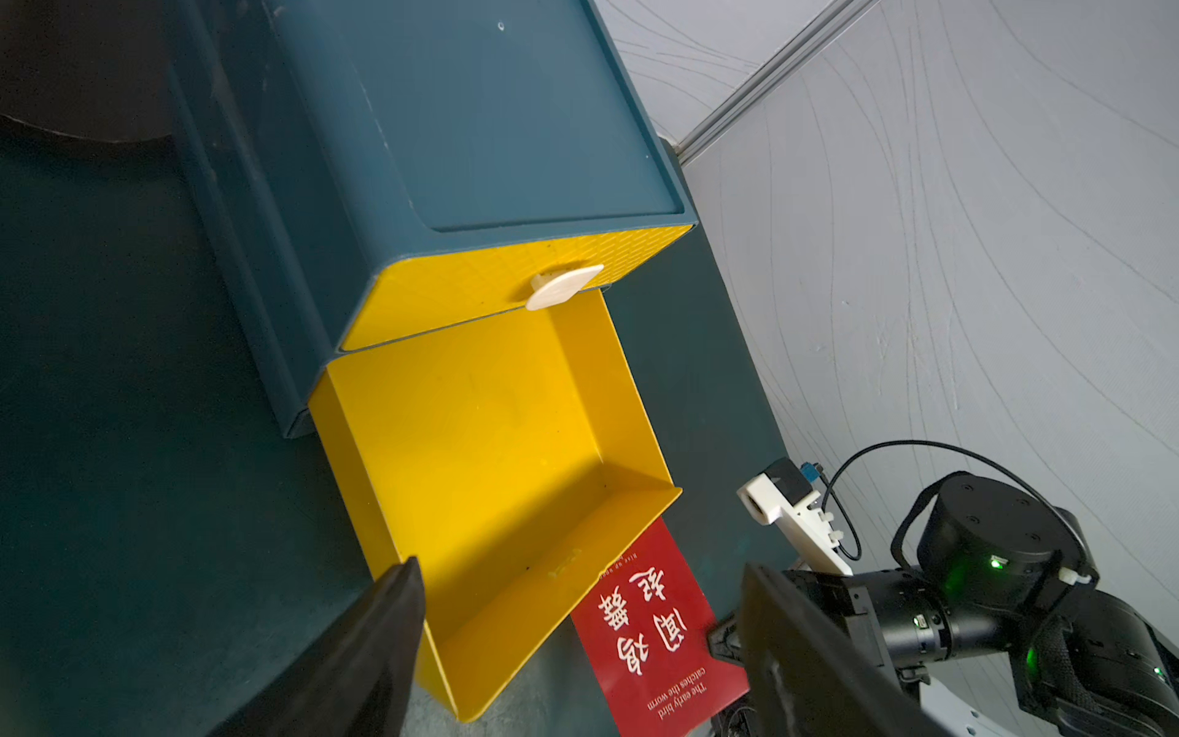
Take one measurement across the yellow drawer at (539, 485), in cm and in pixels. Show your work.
Actual span: about 19.2 cm
Edge pixels: (365, 555), (655, 439)
Span in the image = sqrt((655 - 365)^2 + (555 - 439)^2) = 312 px
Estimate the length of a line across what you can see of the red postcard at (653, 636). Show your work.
Actual span: about 9.4 cm
Edge pixels: (593, 668), (710, 607)
Span in the image = sqrt((710 - 593)^2 + (668 - 607)^2) = 132 px
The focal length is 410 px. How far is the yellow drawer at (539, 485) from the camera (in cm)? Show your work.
Distance = focal length * actual span / span in the image = 410 * 19.2 / 312 = 25.2 cm
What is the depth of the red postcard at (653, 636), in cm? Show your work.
Distance = focal length * actual span / span in the image = 410 * 9.4 / 132 = 29.2 cm
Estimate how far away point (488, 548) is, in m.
0.25
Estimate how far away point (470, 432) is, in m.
0.27
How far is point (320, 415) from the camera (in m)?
0.19
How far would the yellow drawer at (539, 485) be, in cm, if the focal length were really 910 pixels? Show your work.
Distance = focal length * actual span / span in the image = 910 * 19.2 / 312 = 56.0 cm
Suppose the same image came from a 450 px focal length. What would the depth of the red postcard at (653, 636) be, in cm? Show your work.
Distance = focal length * actual span / span in the image = 450 * 9.4 / 132 = 32.0 cm
